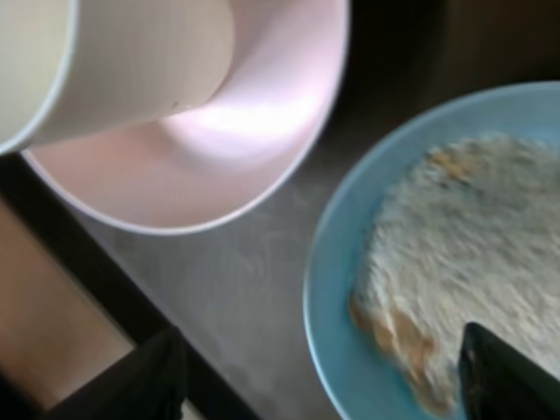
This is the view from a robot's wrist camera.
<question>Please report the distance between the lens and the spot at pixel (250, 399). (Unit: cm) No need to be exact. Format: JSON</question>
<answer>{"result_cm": 20}</answer>
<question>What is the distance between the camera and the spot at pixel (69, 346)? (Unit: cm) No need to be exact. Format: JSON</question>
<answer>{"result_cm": 23}</answer>
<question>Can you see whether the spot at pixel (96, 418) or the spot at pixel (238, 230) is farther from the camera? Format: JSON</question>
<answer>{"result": "spot at pixel (238, 230)"}</answer>
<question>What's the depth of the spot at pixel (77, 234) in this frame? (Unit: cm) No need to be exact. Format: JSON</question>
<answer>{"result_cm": 22}</answer>
